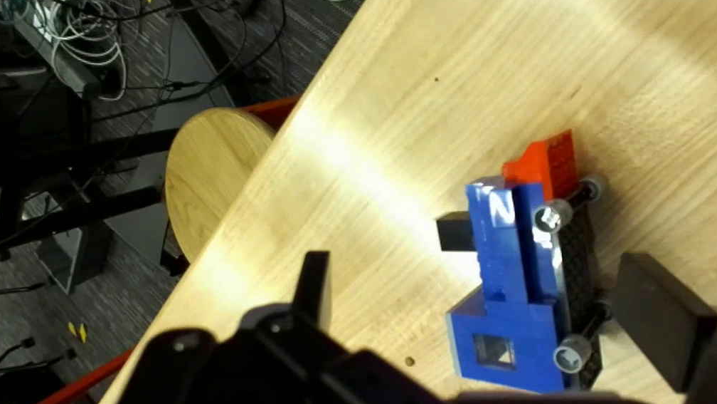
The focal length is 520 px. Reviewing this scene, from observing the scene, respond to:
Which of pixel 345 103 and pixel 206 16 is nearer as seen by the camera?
pixel 345 103

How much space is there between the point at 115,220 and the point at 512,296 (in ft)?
6.345

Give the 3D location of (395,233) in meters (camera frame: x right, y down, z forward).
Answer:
(0.022, 0.018, 0.305)

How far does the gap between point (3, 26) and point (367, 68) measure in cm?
234.0

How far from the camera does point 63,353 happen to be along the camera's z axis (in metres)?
2.852

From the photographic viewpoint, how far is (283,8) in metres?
1.492

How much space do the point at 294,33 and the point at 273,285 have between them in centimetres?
124.7

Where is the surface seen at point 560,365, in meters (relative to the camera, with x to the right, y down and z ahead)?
(0.080, 0.065, 0.203)

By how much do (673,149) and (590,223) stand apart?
46 mm

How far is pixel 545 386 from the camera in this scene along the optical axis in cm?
21.1

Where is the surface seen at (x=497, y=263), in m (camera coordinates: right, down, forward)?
(0.058, 0.026, 0.214)

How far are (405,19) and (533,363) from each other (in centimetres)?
17.6

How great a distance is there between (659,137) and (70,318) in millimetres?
3022

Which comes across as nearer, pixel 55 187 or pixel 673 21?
pixel 673 21

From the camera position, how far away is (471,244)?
23.7 cm

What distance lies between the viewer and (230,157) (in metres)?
0.827

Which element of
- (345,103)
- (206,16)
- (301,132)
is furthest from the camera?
(206,16)

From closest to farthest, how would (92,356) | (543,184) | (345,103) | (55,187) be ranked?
1. (543,184)
2. (345,103)
3. (55,187)
4. (92,356)

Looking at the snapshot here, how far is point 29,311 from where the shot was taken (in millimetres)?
2965

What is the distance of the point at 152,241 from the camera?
1785 millimetres

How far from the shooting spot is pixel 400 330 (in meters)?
0.321

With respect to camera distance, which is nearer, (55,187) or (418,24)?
(418,24)

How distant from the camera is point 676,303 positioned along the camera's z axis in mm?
124
